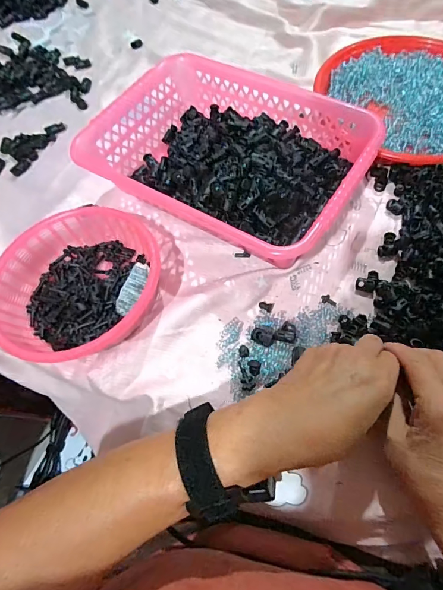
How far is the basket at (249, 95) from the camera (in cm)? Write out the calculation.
Endpoints: (124, 91), (349, 202)
True size: about 30.2 cm
Apparent size = sqrt((349 - 124)^2 + (202 - 91)^2) = 251 px
Focal length: about 350 px
Distance = focal length * true size / apparent size = 350 * 30.2 / 251 = 42.1 cm
